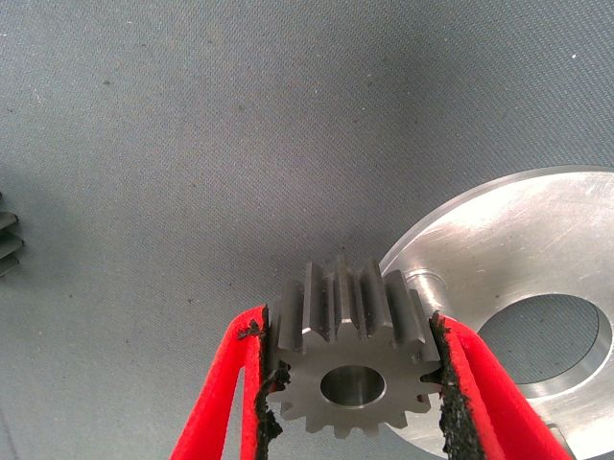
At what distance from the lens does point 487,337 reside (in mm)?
150

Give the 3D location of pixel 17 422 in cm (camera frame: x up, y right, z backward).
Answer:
(-9.7, -15.3, -19.2)

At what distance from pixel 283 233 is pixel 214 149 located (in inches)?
1.47

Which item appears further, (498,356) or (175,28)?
(498,356)

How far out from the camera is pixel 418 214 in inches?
5.09

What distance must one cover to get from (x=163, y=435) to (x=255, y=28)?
0.632ft

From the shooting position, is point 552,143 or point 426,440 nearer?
point 552,143

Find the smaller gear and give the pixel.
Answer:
(350, 369)

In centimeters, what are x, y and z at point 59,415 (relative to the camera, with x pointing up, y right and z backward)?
(-9.2, -12.9, -18.8)

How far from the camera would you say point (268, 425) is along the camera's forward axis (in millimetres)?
72

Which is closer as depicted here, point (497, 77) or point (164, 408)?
point (497, 77)

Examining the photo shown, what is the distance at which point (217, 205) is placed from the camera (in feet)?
0.437

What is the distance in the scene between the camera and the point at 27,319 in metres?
0.162

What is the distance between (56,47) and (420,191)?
0.124m

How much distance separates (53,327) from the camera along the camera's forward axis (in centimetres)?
16.3

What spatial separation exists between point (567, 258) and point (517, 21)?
78 millimetres

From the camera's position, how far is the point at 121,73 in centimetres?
11.6

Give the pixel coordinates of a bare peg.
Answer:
[422,284]

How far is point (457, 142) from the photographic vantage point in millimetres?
119
